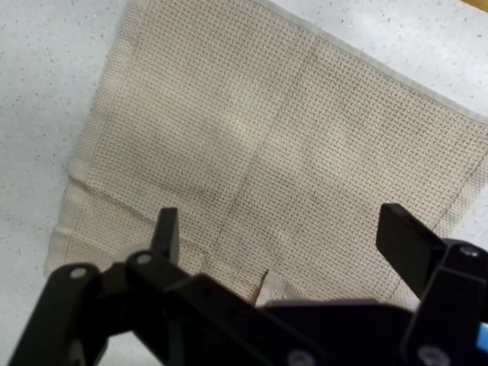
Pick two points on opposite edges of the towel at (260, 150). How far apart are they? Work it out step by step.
True size ≈ 36.4 cm
Edge pixels: (87, 126), (486, 182)
Size in pixels = √((486 - 87)² + (182 - 126)²) = 403 px
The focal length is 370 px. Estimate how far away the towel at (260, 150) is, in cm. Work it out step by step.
Depth = focal length · true size / size in pixels = 370 · 36.4 / 403 = 33.4 cm
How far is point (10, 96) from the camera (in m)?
0.36
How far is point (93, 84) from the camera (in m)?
0.35
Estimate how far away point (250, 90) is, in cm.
32.8
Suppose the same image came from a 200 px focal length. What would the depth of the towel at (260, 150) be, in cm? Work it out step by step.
Depth = focal length · true size / size in pixels = 200 · 36.4 / 403 = 18.1 cm
